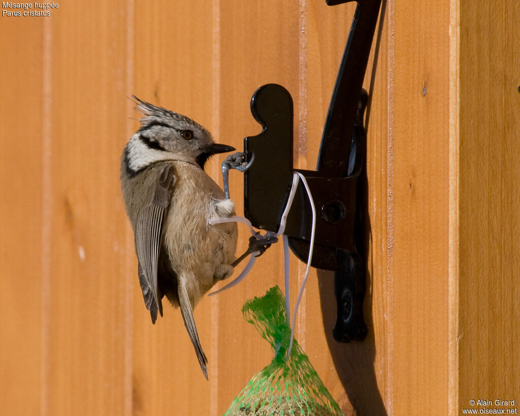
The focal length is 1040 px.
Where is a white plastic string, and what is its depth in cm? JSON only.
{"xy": [285, 250], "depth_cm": 42.9}
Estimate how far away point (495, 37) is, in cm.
38.9
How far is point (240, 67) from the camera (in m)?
0.510
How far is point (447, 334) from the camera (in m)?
0.388
